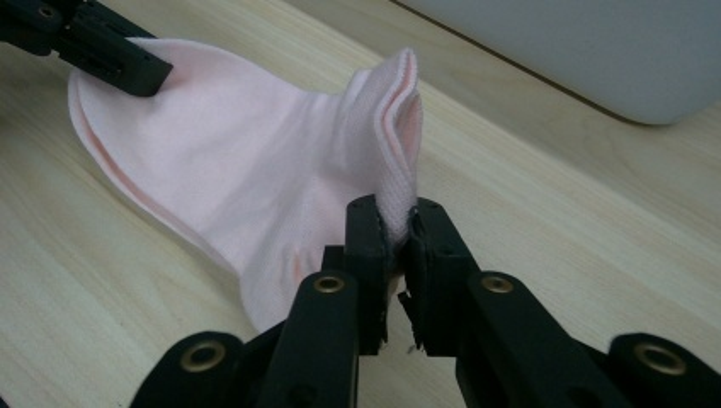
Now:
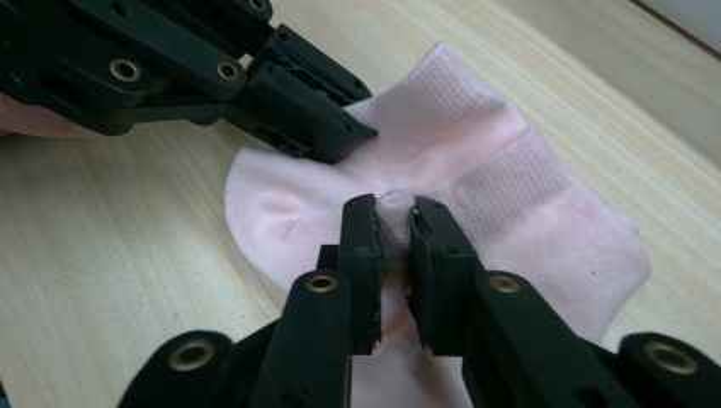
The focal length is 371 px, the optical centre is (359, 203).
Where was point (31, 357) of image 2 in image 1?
out of view
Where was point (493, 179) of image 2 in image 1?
[199, 63]
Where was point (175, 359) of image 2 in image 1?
on the gripper
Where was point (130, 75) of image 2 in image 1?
out of view
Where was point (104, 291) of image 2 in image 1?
out of view
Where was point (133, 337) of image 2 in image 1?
out of view
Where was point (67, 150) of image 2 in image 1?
out of view
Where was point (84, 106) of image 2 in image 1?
out of view
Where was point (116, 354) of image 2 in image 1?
out of view
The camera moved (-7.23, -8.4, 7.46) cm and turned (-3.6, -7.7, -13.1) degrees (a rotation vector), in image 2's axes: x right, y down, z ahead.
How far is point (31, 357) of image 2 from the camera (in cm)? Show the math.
In image 1: out of view, so can't triangulate
Depth ≈ 11.4 cm
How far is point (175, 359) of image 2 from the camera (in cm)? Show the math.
In image 1: it moves with the camera, so can't triangulate
Depth ≈ 5.4 cm
